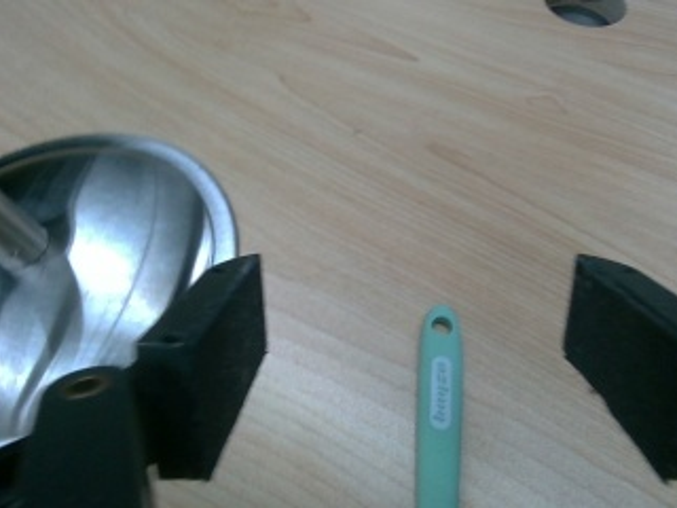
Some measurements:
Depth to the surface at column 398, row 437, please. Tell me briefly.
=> About 15.3 centimeters from the camera.
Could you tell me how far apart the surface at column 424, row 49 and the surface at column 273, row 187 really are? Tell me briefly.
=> About 12.2 centimeters.
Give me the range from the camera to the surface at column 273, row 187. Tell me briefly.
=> About 21.1 centimeters from the camera.
